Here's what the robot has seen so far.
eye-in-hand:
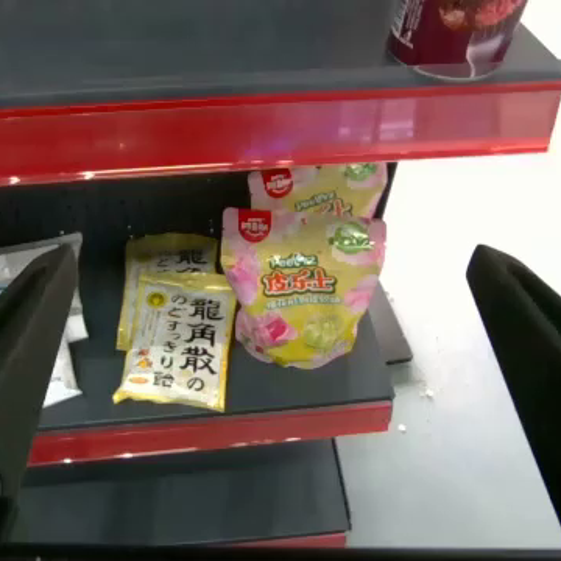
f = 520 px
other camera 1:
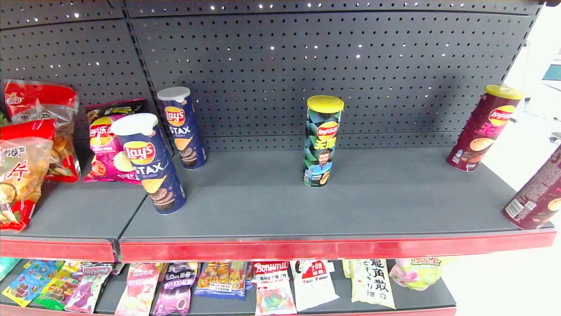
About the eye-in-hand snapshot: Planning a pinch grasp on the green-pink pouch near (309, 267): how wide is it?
15.6 cm
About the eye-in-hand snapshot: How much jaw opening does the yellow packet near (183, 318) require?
11.7 cm
